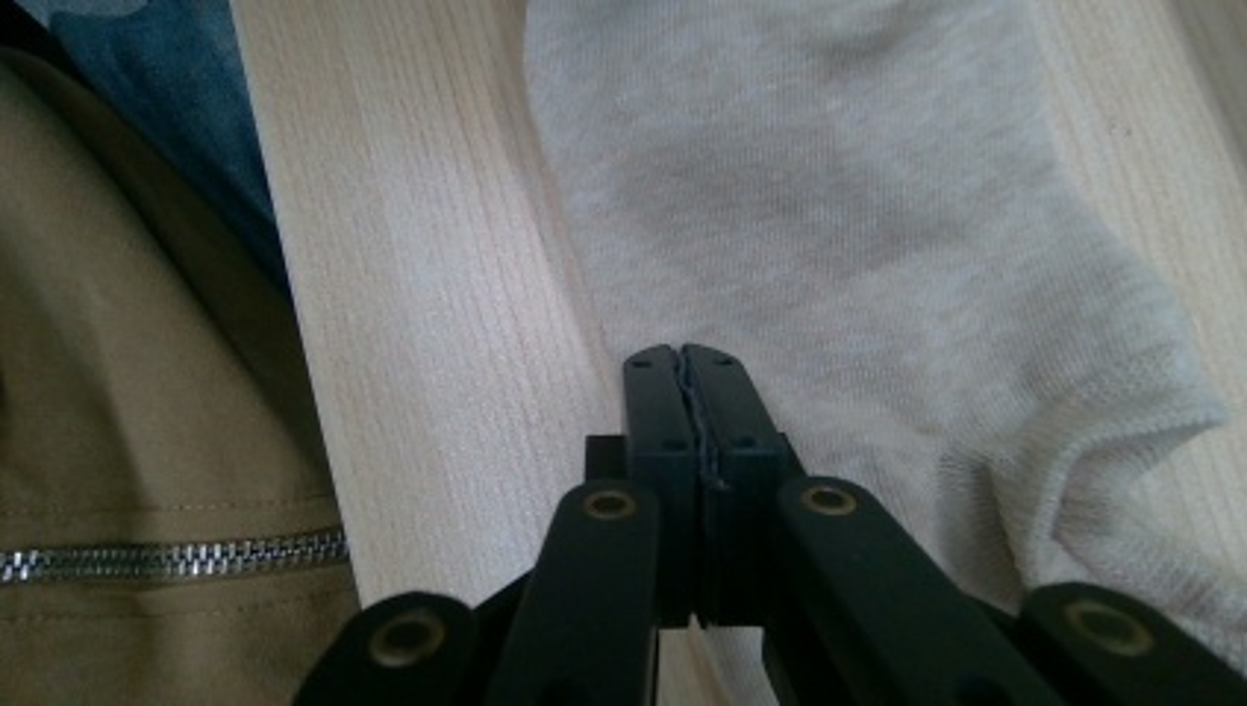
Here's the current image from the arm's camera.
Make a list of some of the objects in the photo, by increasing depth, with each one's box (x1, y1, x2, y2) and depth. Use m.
- light grey sock: [526, 0, 1247, 668], 0.115 m
- khaki garment with zipper: [0, 53, 359, 703], 0.139 m
- blue denim fabric: [50, 0, 288, 291], 0.202 m

